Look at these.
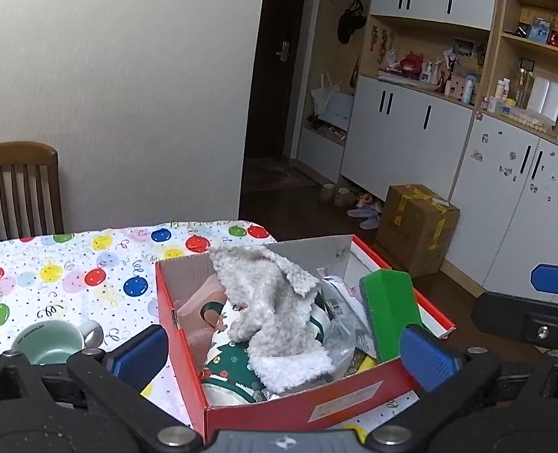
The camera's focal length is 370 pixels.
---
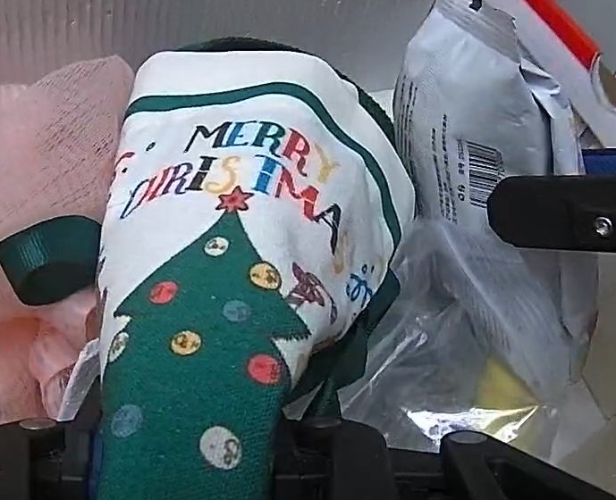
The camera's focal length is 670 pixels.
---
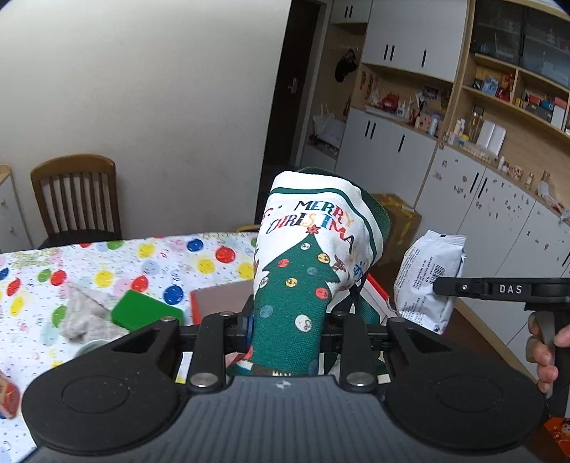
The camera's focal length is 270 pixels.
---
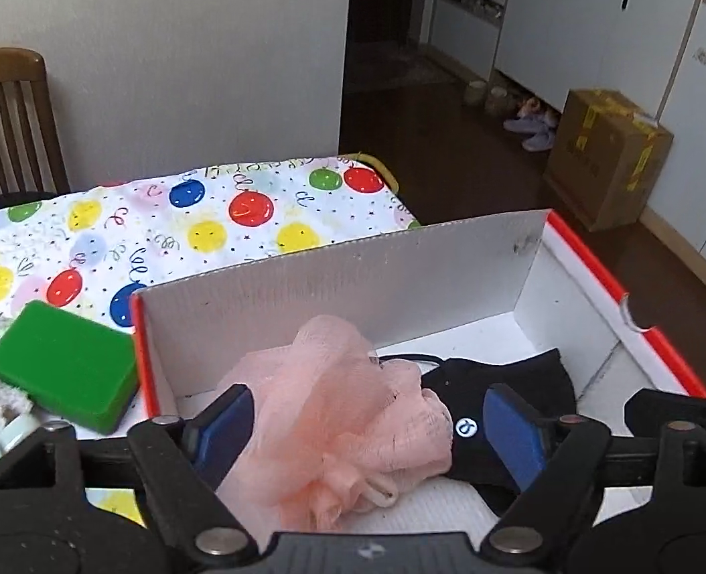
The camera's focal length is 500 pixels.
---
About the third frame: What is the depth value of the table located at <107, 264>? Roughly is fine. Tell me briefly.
Maybe 0.45 m.
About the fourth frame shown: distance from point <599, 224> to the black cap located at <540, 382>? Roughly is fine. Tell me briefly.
Around 1.55 m, point to point.
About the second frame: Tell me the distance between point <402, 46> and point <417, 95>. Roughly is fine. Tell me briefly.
About 0.14 m apart.
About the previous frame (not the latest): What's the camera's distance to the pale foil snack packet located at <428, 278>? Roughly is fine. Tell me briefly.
The depth is 0.23 m.
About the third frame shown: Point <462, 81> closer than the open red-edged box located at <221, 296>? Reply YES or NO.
NO
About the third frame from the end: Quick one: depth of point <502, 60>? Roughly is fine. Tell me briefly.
Point <502, 60> sits about 0.16 m away.
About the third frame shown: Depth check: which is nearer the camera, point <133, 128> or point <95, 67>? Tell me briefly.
Should be point <95, 67>.
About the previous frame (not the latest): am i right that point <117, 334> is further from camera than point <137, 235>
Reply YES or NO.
NO
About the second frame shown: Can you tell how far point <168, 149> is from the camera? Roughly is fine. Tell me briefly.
The depth is 0.14 m.
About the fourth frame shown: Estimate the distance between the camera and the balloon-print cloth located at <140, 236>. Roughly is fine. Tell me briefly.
The balloon-print cloth located at <140, 236> sits about 0.42 m away.
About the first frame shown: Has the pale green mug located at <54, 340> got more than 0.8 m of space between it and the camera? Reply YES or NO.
NO
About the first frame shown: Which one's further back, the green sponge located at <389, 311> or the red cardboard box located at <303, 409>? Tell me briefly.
The green sponge is more distant.
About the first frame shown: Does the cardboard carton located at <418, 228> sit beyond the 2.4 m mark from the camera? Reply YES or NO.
NO
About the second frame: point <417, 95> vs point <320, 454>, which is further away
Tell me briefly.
I'd go with point <417, 95>.
